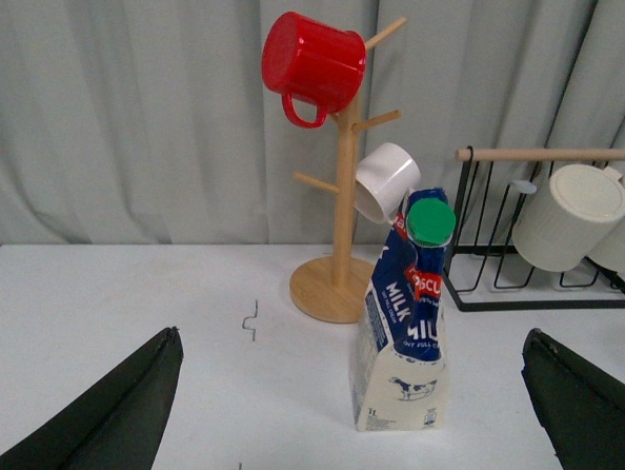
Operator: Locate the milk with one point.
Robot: (404, 322)
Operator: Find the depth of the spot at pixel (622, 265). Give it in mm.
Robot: 470 mm.
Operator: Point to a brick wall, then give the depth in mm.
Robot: I can't answer that: there isn't a brick wall in the photo.
